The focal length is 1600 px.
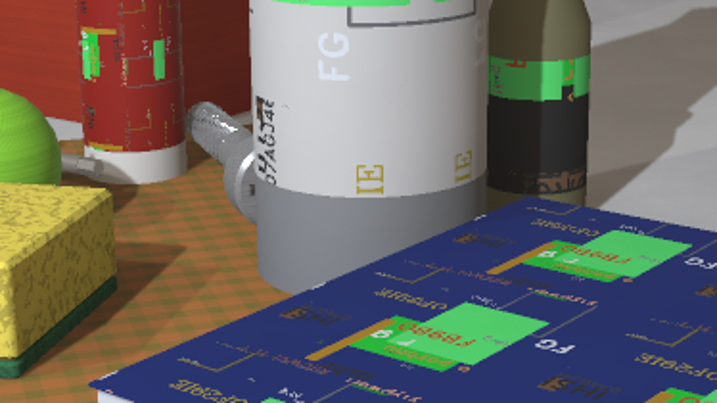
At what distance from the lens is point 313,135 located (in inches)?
22.27

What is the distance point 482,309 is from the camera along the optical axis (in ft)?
1.636

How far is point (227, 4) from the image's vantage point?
84.4 centimetres

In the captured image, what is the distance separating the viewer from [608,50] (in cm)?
101.9

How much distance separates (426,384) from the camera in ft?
1.452
